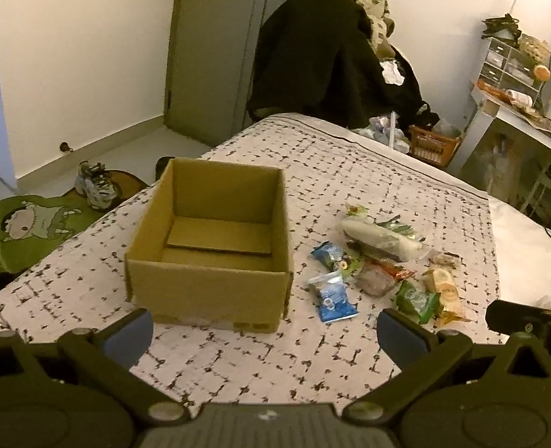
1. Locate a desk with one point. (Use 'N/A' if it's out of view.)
(521, 123)
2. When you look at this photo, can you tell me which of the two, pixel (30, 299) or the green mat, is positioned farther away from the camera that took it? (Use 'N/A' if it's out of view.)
green mat
